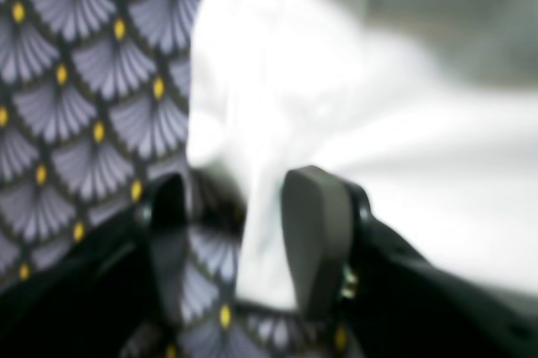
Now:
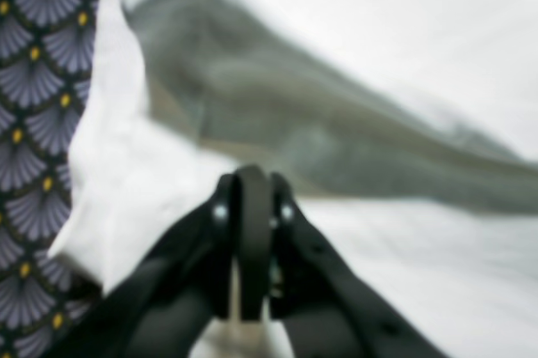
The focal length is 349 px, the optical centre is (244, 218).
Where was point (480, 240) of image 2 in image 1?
out of view
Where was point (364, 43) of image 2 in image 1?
out of view
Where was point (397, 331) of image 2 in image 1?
on the gripper
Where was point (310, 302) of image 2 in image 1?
on the gripper
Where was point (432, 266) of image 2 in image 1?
out of view
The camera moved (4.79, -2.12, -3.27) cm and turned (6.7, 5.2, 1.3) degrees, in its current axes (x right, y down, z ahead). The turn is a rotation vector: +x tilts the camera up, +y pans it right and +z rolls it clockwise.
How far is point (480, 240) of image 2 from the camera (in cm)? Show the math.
Match in image 1: out of view, so can't triangulate
Depth ~ 15.0 cm
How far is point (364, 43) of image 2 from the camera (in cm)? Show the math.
Match in image 1: out of view, so can't triangulate
Depth ~ 15.8 cm
